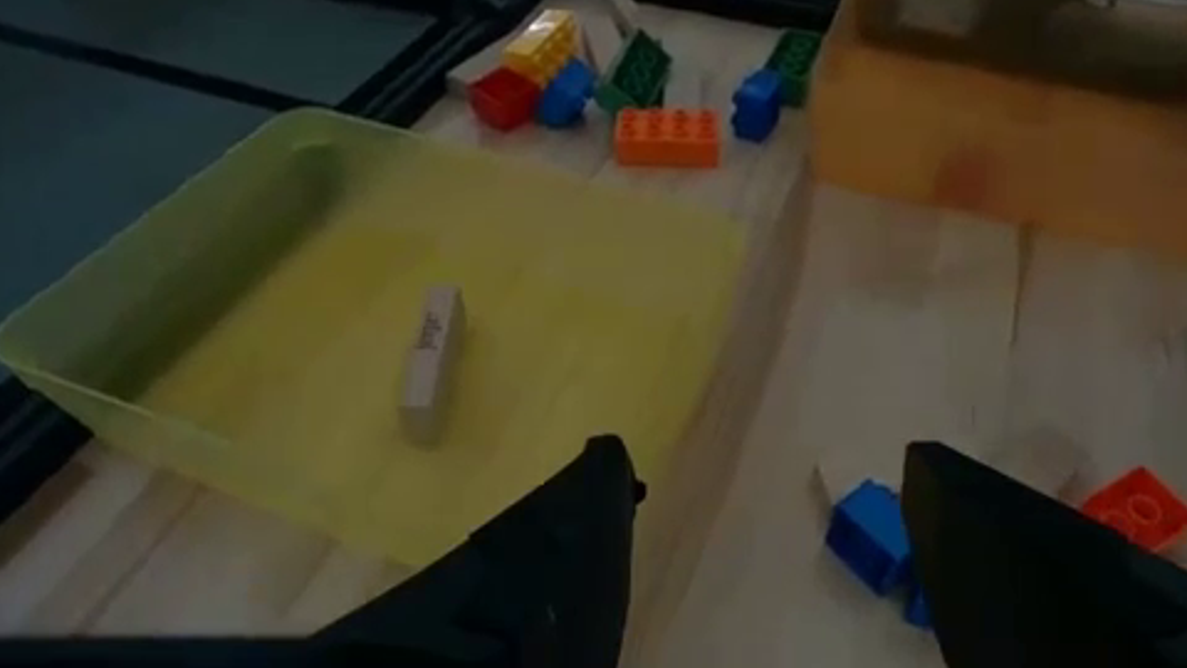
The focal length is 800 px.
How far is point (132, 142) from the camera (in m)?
1.928
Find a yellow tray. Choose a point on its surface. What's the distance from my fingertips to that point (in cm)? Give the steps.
Where the fingertips would meet: pixel (782, 483), depth ≈ 11.0 cm
Yellow tray: pixel (171, 300), depth ≈ 37.2 cm
Forward = object depth - fingertip depth = 37.2 - 11.0 = 26.2 cm
Right of the fingertips ≈ -26.2 cm
Down from the fingertips ≈ -3.9 cm
Distance = sqrt(forward^2 + right^2 + down^2) = sqrt(26.2^2 + (-26.2)^2 + (-3.9)^2) = 37.3 cm
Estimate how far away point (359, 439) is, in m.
0.359
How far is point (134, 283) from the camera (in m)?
0.352
